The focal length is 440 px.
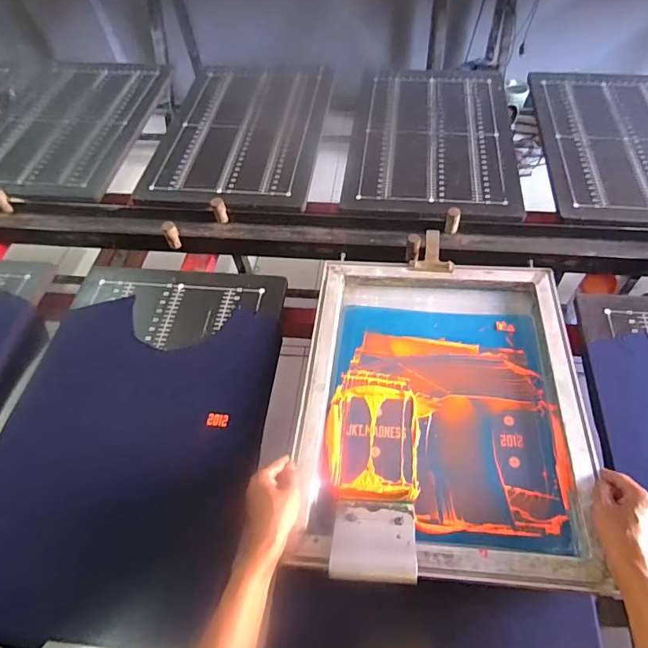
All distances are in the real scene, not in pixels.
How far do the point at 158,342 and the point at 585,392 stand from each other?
0.724 m

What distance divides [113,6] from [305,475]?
2.557 m

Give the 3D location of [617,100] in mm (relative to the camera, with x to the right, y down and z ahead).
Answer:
(750, -570, 1083)

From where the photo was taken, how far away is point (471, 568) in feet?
1.675

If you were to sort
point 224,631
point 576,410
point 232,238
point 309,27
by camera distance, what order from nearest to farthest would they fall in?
point 224,631 → point 576,410 → point 232,238 → point 309,27

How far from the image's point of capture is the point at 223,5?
219.5 centimetres

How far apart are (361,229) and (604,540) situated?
2.150ft

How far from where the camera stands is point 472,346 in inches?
28.41

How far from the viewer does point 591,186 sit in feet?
3.011

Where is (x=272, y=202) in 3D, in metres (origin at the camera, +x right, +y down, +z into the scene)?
(-0.110, -0.265, 0.980)

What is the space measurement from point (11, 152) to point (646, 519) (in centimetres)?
147.6

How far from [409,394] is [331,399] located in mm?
122

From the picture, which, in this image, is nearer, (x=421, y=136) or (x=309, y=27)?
(x=421, y=136)

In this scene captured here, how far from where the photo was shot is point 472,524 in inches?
22.09

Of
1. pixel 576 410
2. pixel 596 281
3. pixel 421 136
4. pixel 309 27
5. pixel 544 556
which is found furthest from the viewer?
pixel 309 27

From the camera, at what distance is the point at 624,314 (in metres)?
0.737

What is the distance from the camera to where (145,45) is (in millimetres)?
2380

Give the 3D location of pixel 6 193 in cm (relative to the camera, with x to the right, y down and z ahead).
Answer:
(-69.7, -28.6, 103.2)

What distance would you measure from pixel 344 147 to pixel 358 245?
33.9 cm

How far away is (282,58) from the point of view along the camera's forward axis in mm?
2289

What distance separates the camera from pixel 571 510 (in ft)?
1.810

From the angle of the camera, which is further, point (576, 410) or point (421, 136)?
point (421, 136)

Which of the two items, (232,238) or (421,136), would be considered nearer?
(232,238)
